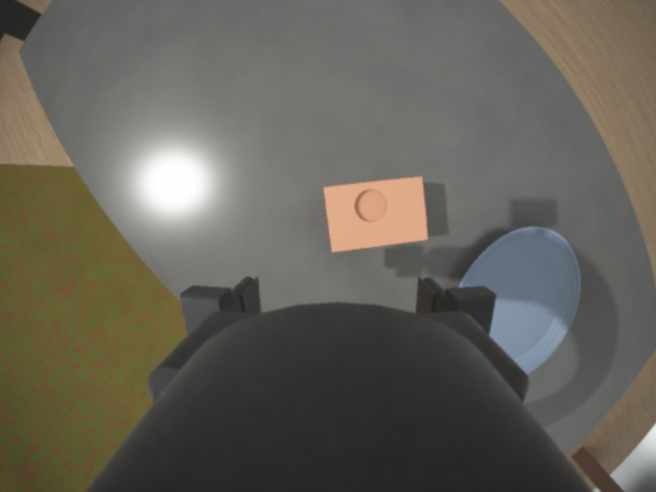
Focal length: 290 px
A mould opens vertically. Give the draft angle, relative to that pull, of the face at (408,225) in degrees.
90°
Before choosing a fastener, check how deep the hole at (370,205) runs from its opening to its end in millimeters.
7 millimetres
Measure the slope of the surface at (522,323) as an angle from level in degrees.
0°
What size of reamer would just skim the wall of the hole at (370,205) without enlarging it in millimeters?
26 millimetres
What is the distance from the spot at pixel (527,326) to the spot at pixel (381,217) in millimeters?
266 millimetres
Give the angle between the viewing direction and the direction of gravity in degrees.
11°
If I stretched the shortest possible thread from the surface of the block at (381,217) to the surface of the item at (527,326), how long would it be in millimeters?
75 millimetres
